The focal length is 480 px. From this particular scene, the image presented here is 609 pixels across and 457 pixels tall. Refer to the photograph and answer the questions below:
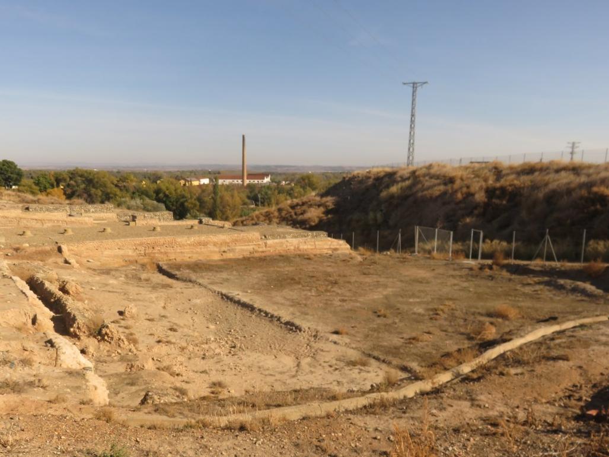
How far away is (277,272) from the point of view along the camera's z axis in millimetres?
15968

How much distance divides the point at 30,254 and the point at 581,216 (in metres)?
23.2

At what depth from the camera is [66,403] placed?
194 inches

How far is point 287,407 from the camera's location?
18.7 ft

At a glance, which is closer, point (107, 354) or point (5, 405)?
point (5, 405)

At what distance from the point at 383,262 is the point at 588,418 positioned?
1298cm

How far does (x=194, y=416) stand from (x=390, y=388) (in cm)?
294

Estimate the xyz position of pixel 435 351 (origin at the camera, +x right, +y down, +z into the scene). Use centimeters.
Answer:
(239, 224, 877)

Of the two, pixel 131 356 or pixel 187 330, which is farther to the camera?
pixel 187 330

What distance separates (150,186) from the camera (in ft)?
156

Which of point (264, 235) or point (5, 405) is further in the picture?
point (264, 235)

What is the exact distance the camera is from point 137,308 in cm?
1060

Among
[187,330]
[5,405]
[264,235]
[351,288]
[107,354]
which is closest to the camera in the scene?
[5,405]

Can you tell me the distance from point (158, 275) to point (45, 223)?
729 cm

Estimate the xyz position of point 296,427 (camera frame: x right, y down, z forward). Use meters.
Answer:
(-0.08, 2.10, 5.05)

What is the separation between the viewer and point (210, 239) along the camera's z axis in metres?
17.7

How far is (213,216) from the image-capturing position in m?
42.7

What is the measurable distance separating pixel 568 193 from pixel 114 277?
22836mm

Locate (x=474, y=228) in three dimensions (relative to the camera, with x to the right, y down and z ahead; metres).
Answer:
(9.65, -0.01, 27.44)

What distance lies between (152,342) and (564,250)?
55.7 feet

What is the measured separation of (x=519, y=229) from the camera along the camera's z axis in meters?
24.9

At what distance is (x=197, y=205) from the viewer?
4258 centimetres

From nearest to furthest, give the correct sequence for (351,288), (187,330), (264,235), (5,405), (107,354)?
(5,405) → (107,354) → (187,330) → (351,288) → (264,235)
